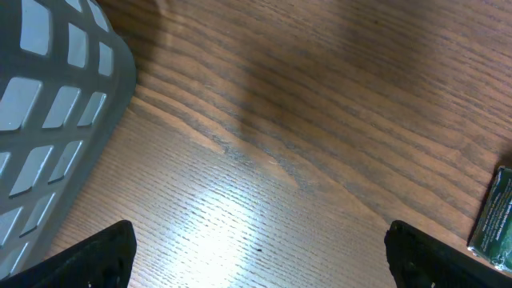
- the green pack left or right of hand: Right
- the green pack along-axis offset from the jaw tips: 5.4 centimetres
